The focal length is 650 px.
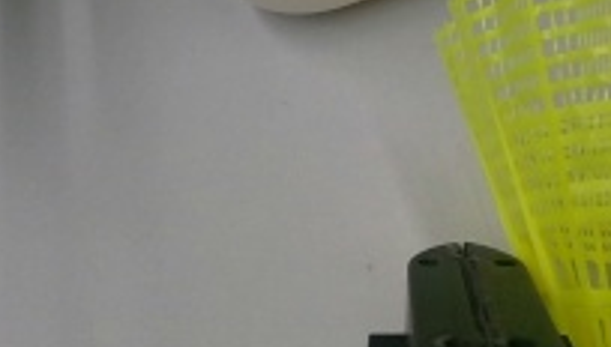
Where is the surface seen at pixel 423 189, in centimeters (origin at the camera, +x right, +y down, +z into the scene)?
(2.5, 0.4, 13.6)

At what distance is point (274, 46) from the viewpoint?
173 millimetres

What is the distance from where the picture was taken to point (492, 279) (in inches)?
3.44

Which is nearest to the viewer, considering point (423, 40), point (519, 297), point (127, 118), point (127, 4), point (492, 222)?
point (519, 297)

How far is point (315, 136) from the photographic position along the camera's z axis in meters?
0.154

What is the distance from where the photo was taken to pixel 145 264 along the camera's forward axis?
15.1 centimetres

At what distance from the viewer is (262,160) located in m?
0.156

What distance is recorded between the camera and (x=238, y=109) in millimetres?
166

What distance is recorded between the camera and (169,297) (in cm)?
14.4

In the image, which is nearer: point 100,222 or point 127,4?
point 100,222

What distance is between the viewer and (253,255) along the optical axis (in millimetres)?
142

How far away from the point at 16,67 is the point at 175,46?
51mm

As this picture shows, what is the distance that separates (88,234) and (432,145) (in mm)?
84

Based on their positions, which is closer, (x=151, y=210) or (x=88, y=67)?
(x=151, y=210)

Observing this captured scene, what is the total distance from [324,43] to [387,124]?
3.2 cm

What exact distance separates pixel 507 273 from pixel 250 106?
3.66 inches

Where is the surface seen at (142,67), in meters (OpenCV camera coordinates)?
(-0.043, -0.028, 0.186)

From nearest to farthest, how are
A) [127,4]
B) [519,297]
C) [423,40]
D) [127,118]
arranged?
[519,297]
[423,40]
[127,118]
[127,4]

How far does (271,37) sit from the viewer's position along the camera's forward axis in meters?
0.176

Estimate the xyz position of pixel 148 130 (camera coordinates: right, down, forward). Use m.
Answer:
(-0.039, -0.010, 0.173)

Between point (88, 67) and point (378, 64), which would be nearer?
point (378, 64)

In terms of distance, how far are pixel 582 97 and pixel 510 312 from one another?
3.0 centimetres

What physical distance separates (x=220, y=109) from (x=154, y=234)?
0.036 m
